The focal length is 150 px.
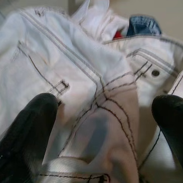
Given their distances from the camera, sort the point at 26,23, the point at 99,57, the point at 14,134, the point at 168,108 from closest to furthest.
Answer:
1. the point at 14,134
2. the point at 168,108
3. the point at 99,57
4. the point at 26,23

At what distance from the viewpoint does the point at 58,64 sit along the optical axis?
0.143 meters

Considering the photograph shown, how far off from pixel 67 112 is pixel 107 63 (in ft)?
0.163

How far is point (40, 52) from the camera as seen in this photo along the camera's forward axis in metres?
0.159

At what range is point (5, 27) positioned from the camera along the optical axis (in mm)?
185

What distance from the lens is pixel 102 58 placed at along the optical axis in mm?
127

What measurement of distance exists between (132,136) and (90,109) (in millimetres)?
34

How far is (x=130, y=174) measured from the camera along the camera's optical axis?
0.231ft

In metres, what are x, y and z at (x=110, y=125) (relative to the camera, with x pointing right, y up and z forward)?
(0.010, -0.018, 0.084)

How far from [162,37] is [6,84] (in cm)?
14.7

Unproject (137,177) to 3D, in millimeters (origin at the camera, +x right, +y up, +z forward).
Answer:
(21, -40, 72)

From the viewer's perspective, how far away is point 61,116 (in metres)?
0.115

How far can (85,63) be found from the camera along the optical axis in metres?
0.136

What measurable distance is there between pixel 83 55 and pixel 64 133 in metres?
0.070

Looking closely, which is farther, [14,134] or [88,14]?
[88,14]

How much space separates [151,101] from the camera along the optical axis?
11.6cm

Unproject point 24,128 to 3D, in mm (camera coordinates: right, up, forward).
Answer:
(-28, -15, 65)

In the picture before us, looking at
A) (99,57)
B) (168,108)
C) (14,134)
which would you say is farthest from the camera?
(99,57)

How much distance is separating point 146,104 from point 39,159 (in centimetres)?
8.0

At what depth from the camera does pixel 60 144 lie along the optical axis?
0.344ft

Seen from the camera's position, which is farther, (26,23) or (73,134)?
(26,23)

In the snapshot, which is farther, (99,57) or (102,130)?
(99,57)

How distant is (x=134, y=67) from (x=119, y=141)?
0.073 metres
